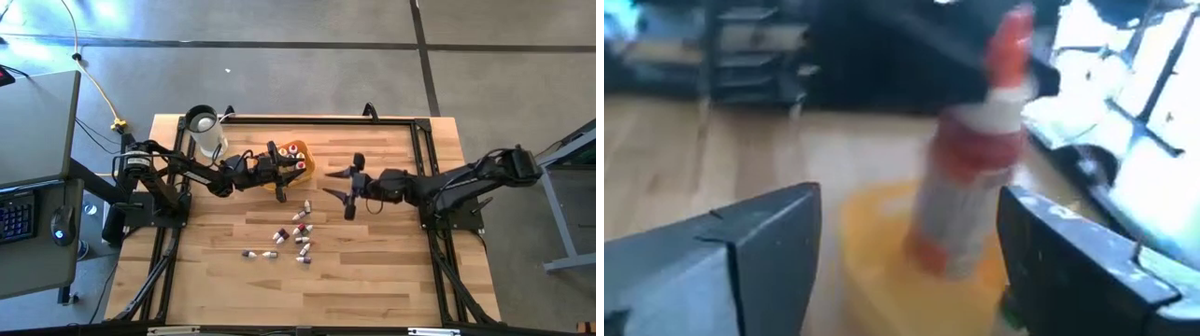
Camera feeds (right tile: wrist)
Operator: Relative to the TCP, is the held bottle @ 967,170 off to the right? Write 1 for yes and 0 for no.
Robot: 1
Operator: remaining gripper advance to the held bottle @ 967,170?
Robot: 6.5 centimeters
